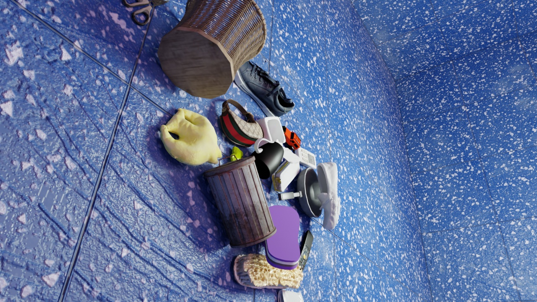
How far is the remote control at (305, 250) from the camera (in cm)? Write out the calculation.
Opposite edges: (310, 231), (300, 269)
Physical size parallel to the image plane ≈ 12.8 cm
Size in pixels = √((310 - 300)² + (269 - 231)²) = 39 px
Focal length ≈ 380 px
Distance from the camera = focal length × physical size / size in pixels = 380 × 12.8 / 39 = 124.7 cm
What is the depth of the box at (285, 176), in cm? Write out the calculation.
Opposite edges: (298, 162), (275, 191)
Physical size parallel to the image plane ≈ 11.9 cm
Size in pixels = √((298 - 275)² + (191 - 162)²) = 37 px
Distance from the camera = focal length × physical size / size in pixels = 380 × 11.9 / 37 = 122.2 cm
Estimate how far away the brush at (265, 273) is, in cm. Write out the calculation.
Opposite edges: (233, 268), (303, 275)
Physical size parallel to the image plane ≈ 18.9 cm
Size in pixels = √((303 - 233)² + (275 - 268)²) = 70 px
Distance from the camera = focal length × physical size / size in pixels = 380 × 18.9 / 70 = 102.6 cm
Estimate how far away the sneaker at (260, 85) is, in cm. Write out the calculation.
Opposite edges: (241, 65), (287, 112)
Physical size parallel to the image plane ≈ 21.0 cm
Size in pixels = √((287 - 241)² + (112 - 65)²) = 66 px
Distance from the camera = focal length × physical size / size in pixels = 380 × 21.0 / 66 = 120.9 cm
